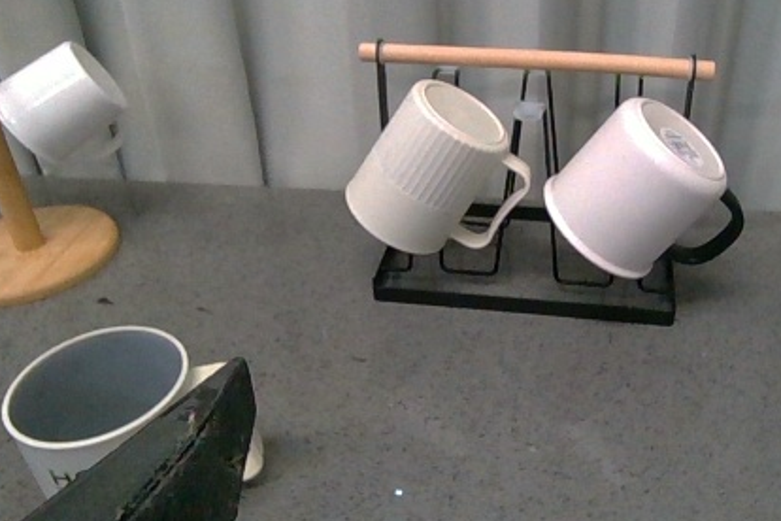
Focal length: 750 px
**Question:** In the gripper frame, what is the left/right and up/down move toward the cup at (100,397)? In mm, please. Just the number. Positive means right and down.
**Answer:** -210, 210

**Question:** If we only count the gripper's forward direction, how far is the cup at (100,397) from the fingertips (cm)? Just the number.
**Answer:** 21.2

